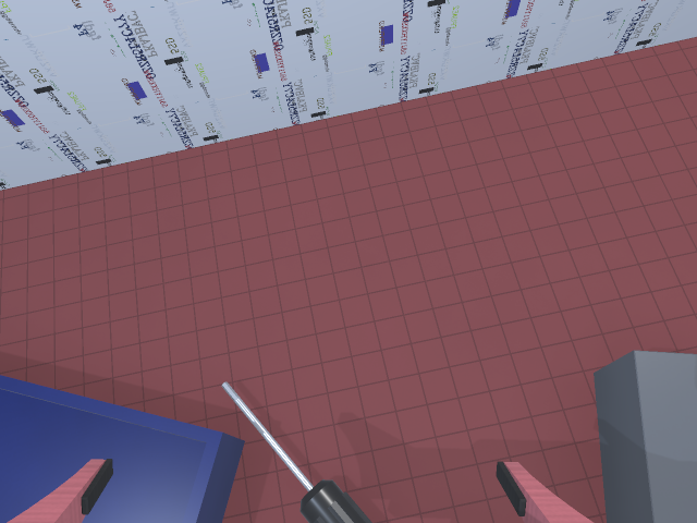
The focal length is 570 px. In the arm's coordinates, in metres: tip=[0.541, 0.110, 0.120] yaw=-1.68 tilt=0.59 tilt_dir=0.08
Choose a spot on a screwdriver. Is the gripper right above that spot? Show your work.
Screwdriver: at (319, 497)
Going straight down, the gripper lands at: (337, 478)
Gap right in the image: about -0.006 m
Gap up in the image: about -0.008 m
Image right, in the arm's axes = (cos(yaw), sin(yaw)) = (cos(-1.68), sin(-1.68)) = (-0.109, -0.994)
Image up, in the arm's axes = (-sin(yaw), cos(yaw)) = (0.994, -0.109)
Move = gap right * image right + gap up * image up = -0.006 * (-0.109, -0.994) + (-0.008) * (0.994, -0.109) = (-0.007, 0.007) m
Goal = tip + move = (0.541, 0.110) + (-0.007, 0.007) = (0.534, 0.117) m
Distance to move = sqrt((-0.007)^2 + 0.007^2) = 0.010 m
Lined up (within 0.02 m)? 0.010 < 0.02, so yes
